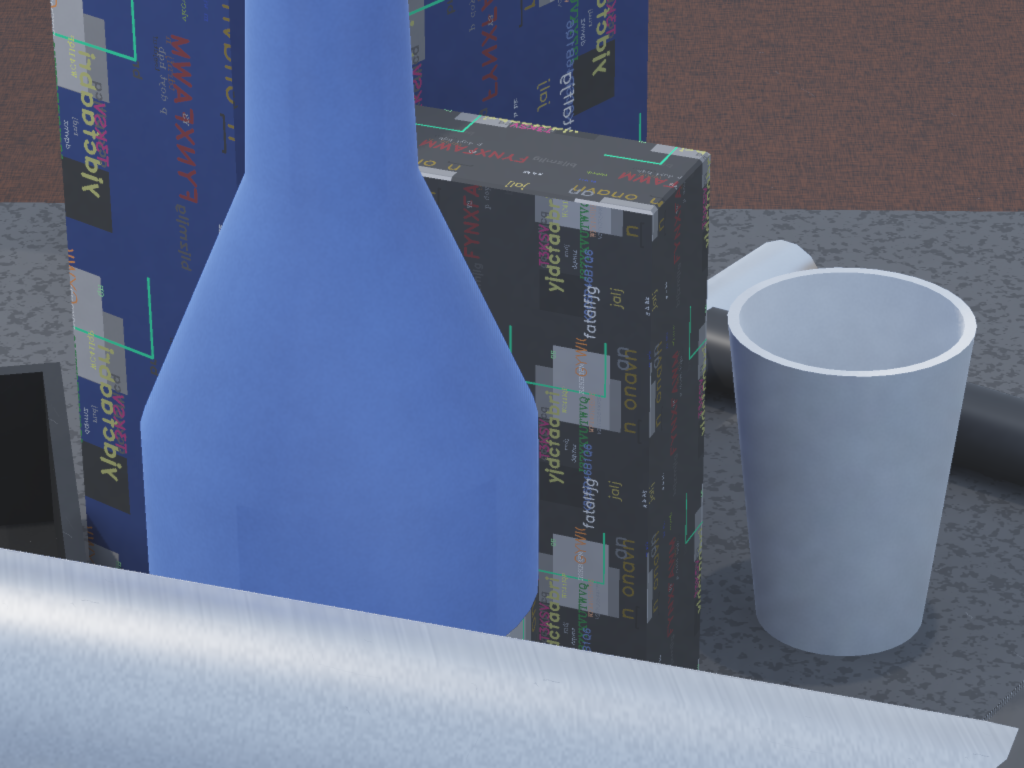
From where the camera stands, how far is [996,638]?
95.2 centimetres

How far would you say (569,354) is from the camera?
0.822 meters

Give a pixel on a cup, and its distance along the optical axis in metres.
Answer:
(846,448), 0.908 metres

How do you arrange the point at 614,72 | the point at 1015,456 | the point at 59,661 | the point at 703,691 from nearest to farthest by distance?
the point at 59,661 < the point at 703,691 < the point at 614,72 < the point at 1015,456

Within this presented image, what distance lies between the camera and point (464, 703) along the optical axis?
556 millimetres

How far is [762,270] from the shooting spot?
1102mm

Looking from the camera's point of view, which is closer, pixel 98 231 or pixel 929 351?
pixel 98 231

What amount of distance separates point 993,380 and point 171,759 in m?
0.590

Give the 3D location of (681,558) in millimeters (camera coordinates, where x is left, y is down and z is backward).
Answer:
(-42, 43, -863)

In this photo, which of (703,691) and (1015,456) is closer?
(703,691)

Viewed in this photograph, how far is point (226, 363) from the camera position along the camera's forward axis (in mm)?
640

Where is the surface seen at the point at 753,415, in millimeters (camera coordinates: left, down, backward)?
(-64, 8, -920)

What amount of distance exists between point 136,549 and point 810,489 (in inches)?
6.96

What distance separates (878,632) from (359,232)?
1.141 ft

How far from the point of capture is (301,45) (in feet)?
2.029

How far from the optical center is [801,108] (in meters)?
3.326

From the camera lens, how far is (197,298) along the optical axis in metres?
0.651

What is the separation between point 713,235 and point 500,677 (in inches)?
25.09
